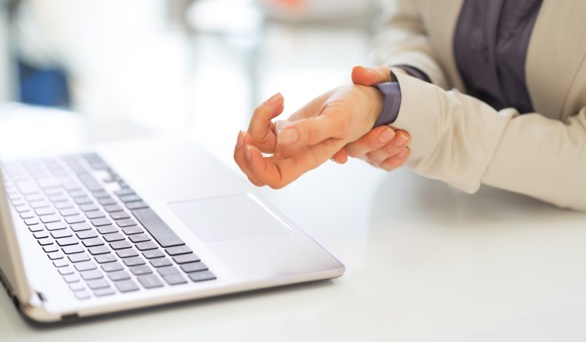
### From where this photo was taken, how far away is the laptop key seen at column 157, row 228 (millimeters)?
It's roughly 1169 mm from the lens.

